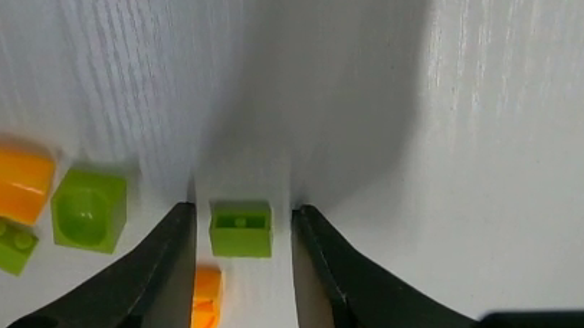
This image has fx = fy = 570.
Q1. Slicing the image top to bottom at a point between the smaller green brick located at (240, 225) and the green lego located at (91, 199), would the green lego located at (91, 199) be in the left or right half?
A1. left

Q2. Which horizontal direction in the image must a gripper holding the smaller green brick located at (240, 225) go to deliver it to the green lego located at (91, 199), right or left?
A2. left

